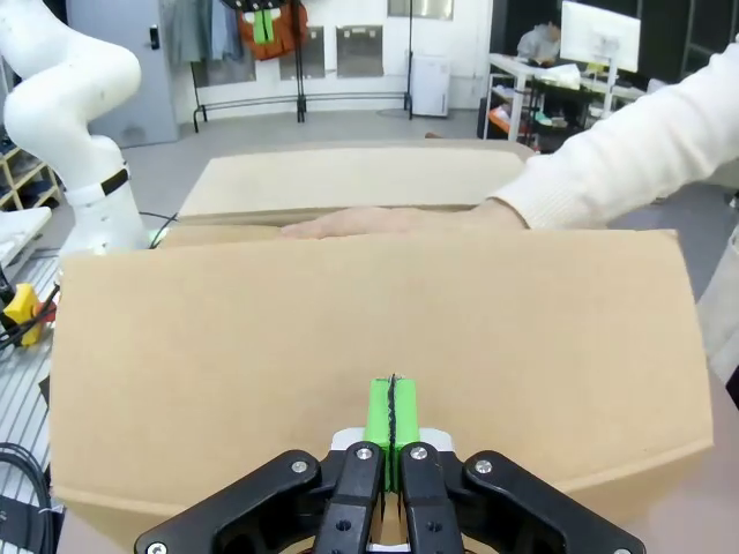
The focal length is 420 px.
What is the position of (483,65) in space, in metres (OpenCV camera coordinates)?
(1.094, -2.176, 3.590)

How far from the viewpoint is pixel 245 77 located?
3541 mm

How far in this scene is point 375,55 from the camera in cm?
352.2

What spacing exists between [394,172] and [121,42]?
380.2 centimetres

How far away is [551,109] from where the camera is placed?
8.063 feet

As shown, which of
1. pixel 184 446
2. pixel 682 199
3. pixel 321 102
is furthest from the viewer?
pixel 321 102

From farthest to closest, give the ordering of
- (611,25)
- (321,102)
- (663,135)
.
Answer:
(321,102), (611,25), (663,135)

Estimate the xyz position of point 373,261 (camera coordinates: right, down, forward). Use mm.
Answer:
(1, -13, 207)

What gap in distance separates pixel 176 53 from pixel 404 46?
2.115 meters

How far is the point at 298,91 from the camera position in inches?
141.59

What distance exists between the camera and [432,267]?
203mm

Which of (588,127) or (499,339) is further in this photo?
(588,127)

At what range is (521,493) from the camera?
8.5 centimetres

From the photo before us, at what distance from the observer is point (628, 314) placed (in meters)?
0.180

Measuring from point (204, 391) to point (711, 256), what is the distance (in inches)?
115.56

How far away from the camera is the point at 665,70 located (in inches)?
137.79

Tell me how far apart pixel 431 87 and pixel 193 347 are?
377.8 centimetres

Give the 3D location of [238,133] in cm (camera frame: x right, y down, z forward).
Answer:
(-116.8, -136.5, 339.7)

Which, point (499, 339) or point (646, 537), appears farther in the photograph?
point (646, 537)

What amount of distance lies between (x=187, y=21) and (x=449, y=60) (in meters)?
2.384

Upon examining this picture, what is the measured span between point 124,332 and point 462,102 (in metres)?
4.233

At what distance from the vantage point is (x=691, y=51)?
3.293m

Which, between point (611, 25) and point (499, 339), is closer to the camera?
point (499, 339)
